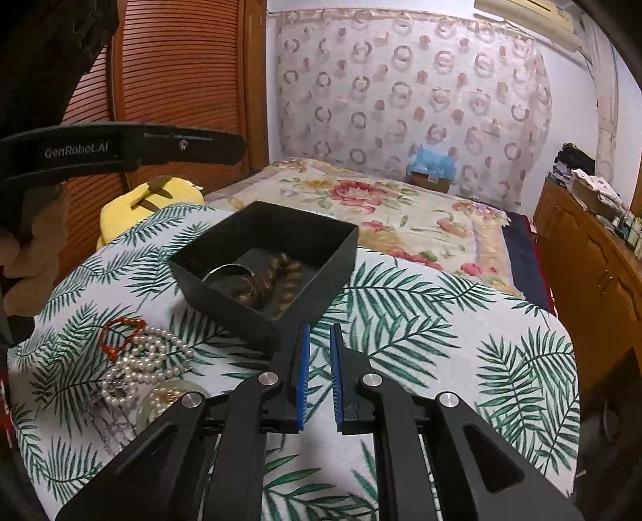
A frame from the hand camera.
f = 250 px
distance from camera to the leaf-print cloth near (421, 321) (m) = 0.209
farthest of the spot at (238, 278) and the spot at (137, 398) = spot at (238, 278)
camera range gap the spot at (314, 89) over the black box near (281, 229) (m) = 1.423
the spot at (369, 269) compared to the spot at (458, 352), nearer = spot at (458, 352)
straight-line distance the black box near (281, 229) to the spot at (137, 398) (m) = 0.224
